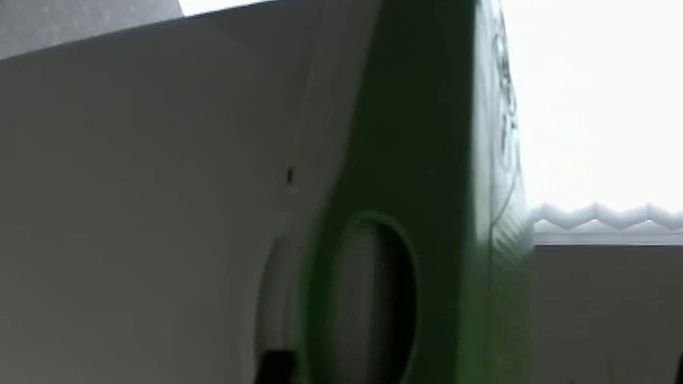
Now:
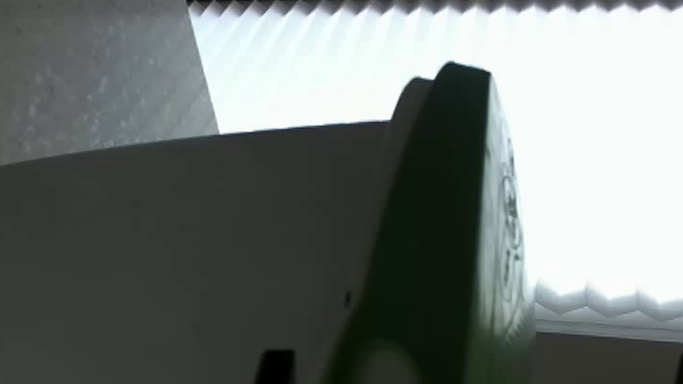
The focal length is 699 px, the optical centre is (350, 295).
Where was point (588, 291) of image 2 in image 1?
[595, 205]
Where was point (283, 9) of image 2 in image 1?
out of view
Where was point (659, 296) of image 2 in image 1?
[671, 208]
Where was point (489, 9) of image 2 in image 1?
out of view
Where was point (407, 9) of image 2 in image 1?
out of view
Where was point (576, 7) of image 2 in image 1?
out of view
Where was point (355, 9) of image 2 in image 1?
out of view
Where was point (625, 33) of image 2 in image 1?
out of view
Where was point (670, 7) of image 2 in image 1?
out of view
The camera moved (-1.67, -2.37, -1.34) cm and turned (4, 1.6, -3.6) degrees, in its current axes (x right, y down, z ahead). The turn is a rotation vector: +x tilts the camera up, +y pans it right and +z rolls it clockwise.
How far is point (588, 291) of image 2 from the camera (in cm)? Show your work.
Match in image 1: (595, 205)
Lens distortion: small
Corrected for the turn = (595, 205) rotated by (-4, -1.6, 3.6) degrees = (576, 270)
Shift in y = 270 - 291 = -21 px
Pixels from centre = 270 - 295 = -25 px
Depth = (focal length * move down - pixels from centre * move ahead) / shift = (699 * (-2.37) - (-25) * (-1.34)) / (-21) = (-1656.63 - 33.5) / (-21) = -1690.13 / (-21) = 80.5 cm
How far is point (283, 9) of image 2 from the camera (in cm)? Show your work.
Match in image 1: out of view, so can't triangulate
Depth by eye ~ 139.4 cm
